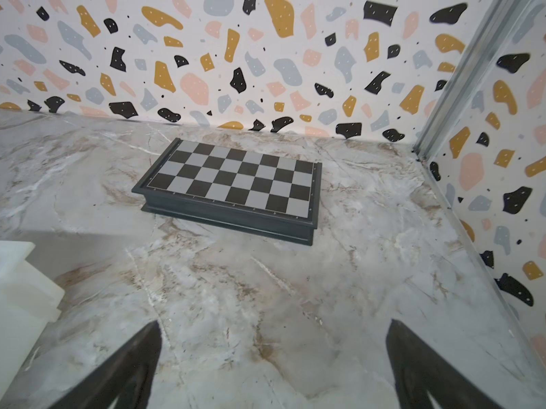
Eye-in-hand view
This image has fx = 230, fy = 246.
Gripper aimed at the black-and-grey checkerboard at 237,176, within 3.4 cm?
no

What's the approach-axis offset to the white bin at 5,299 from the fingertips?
6.8 cm

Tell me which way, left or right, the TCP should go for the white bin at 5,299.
left

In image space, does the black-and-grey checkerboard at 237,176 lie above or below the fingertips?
above

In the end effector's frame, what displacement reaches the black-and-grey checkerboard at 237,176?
left: 5.7 cm, down: 2.8 cm, forward: 25.0 cm

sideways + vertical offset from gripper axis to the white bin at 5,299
left: 21.7 cm, down: 5.8 cm

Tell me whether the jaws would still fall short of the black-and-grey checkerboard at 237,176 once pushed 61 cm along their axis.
no

